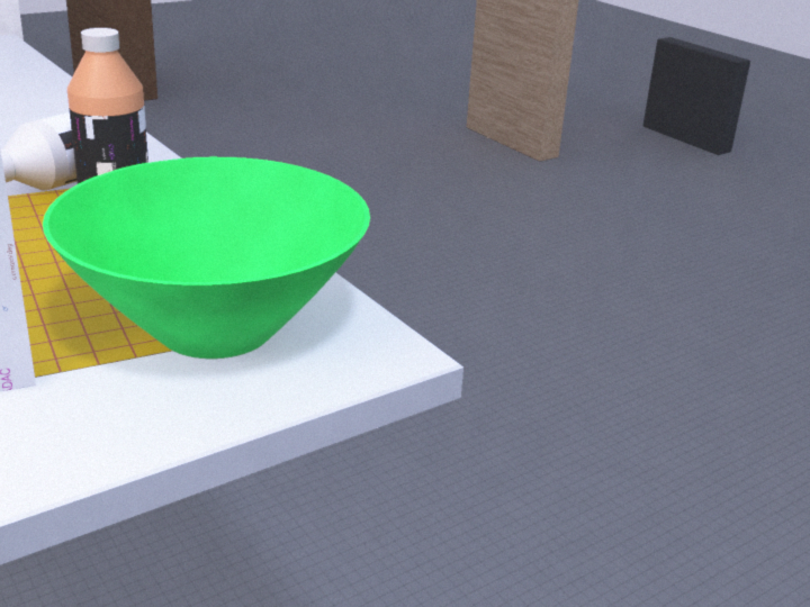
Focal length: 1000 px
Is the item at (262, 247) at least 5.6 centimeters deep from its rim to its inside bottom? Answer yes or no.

Yes.

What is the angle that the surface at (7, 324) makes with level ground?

Around 90°.

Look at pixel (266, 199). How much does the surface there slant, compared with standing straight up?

Around 34°.

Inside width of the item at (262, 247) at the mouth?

Around 20.9 centimeters.

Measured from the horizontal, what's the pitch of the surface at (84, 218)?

Around 57°.

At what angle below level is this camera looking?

Around 28°.

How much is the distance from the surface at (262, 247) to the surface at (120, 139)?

Around 19.5 centimeters.

